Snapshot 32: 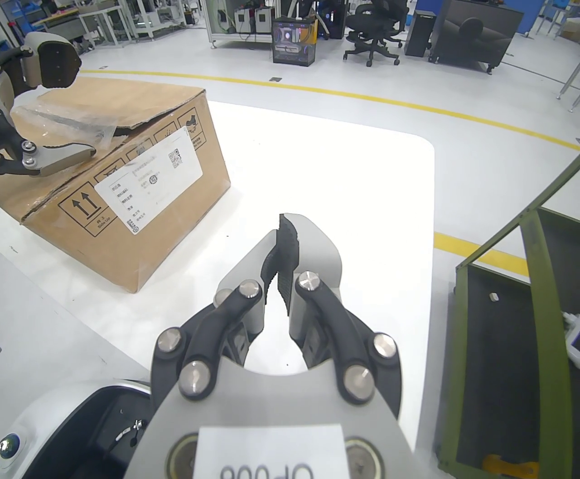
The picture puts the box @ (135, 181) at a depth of 24 cm.
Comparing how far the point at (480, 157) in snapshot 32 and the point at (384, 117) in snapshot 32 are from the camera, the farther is the point at (384, 117) in snapshot 32.
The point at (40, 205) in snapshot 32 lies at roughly 17 cm from the camera.
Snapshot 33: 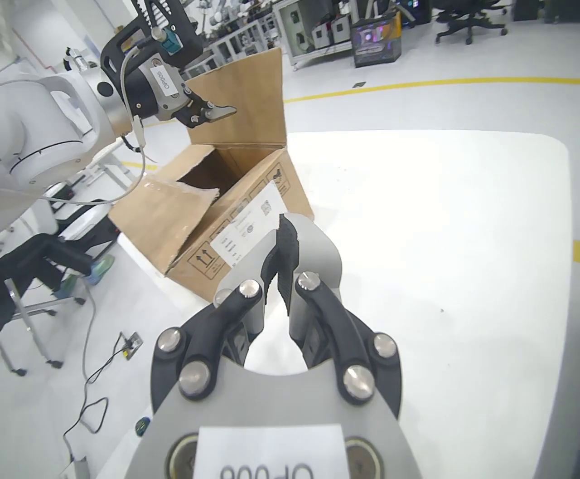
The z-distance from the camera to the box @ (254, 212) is 31 cm.
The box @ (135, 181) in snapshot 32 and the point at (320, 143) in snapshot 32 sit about 37 cm from each other.
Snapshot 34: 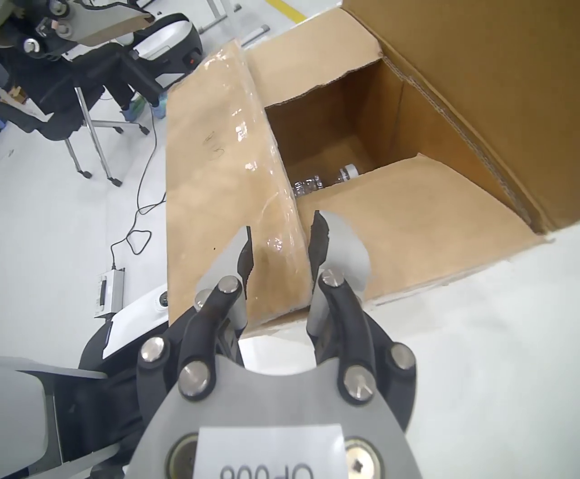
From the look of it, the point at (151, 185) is 141 cm from the camera.
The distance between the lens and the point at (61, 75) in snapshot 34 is 112 cm.
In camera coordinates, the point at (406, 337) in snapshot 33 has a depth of 25 cm.
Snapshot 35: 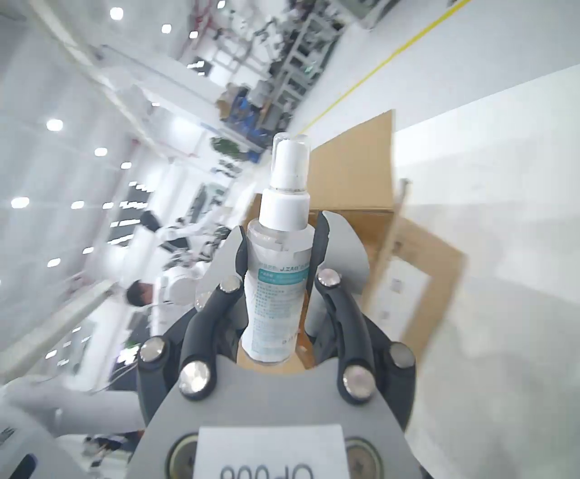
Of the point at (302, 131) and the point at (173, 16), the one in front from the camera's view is the point at (302, 131).
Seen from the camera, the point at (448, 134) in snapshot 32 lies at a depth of 158 cm.
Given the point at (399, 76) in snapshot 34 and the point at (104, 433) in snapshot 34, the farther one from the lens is the point at (104, 433) in snapshot 34.
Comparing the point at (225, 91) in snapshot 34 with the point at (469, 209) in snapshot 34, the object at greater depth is the point at (225, 91) in snapshot 34.
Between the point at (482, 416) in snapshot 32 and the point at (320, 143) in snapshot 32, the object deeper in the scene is the point at (482, 416) in snapshot 32.
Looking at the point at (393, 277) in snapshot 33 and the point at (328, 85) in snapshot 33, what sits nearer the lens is the point at (393, 277) in snapshot 33.
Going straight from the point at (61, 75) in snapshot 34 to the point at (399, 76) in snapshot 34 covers 183 cm.
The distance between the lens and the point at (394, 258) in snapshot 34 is 14 cm.
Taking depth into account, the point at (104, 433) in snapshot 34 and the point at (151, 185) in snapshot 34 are 129 cm apart.
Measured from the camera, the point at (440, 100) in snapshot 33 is 151 cm away.
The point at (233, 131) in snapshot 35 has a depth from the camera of 593 cm.
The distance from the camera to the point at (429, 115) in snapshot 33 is 145 cm.
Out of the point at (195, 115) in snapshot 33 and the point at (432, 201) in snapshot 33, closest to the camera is the point at (195, 115) in snapshot 33.
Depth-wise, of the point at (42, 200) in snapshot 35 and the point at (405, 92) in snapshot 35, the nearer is the point at (405, 92) in snapshot 35.
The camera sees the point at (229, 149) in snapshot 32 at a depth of 48 cm.
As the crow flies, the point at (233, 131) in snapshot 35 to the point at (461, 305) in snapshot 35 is 654 cm.
